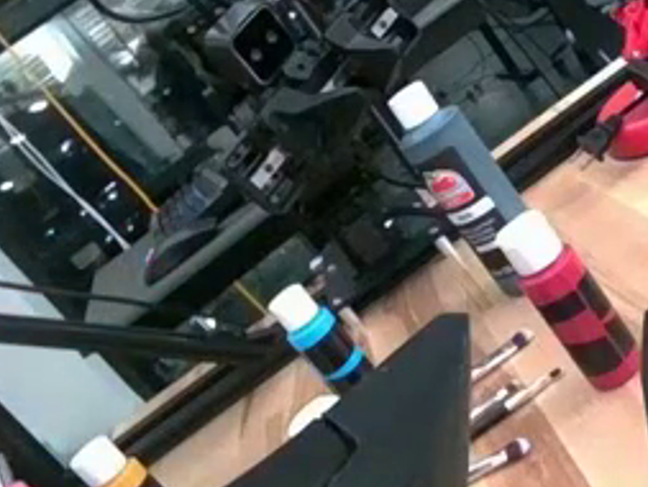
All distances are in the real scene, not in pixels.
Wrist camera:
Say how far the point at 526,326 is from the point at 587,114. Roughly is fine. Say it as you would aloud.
Twelve inches.
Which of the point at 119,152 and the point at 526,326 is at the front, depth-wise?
The point at 526,326.
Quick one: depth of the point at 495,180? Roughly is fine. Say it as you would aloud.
Twenty-two inches.
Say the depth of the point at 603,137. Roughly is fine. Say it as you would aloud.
Twenty-five inches.
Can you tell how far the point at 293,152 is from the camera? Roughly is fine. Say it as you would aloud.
Twenty-three inches.
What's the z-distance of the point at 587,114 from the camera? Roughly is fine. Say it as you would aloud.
Thirty inches.
